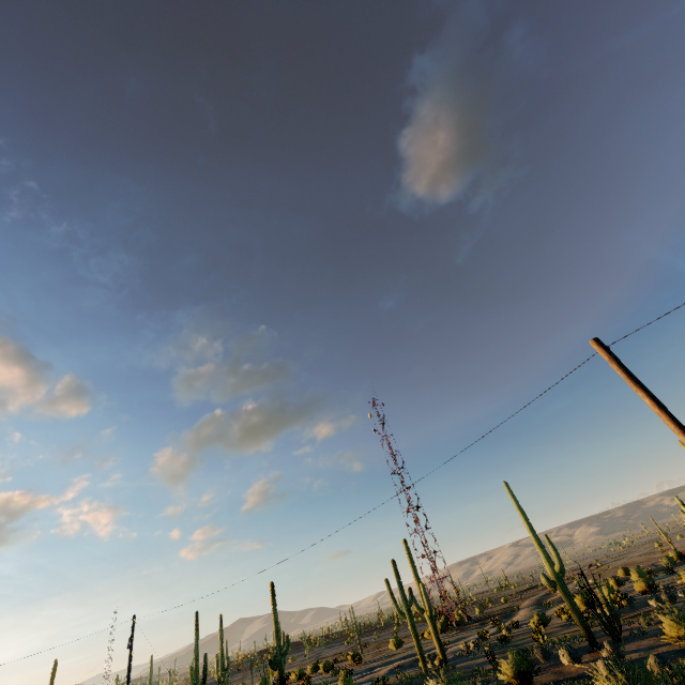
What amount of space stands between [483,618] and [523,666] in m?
70.5

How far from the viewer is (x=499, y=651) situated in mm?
29500

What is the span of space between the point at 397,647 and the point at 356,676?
26.8 meters

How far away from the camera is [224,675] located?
1576 inches

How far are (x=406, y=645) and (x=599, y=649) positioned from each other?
57707mm

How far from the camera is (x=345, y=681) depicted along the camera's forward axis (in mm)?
28641

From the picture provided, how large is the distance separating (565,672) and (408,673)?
15.6 m

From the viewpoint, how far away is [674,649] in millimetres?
17109

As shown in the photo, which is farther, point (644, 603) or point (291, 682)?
point (291, 682)

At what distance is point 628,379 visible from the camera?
733cm

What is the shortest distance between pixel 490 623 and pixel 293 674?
117ft

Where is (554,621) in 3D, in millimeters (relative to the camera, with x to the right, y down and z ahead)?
(23397, 30705, 37719)

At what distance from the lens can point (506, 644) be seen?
3180 centimetres

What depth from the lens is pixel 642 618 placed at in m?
24.1

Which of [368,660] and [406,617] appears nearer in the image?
[406,617]

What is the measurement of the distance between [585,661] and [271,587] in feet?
85.6

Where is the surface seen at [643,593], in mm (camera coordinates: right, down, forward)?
(35600, 29656, 40469)

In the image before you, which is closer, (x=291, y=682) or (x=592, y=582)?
(x=291, y=682)

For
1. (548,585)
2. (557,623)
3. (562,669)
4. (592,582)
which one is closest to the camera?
(562,669)

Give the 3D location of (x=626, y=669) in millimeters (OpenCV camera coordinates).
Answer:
(13418, 15439, 16172)

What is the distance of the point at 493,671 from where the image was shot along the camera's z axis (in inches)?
887

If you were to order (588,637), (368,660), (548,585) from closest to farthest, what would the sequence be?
1. (588,637)
2. (548,585)
3. (368,660)

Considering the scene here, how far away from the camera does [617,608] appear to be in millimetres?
34281
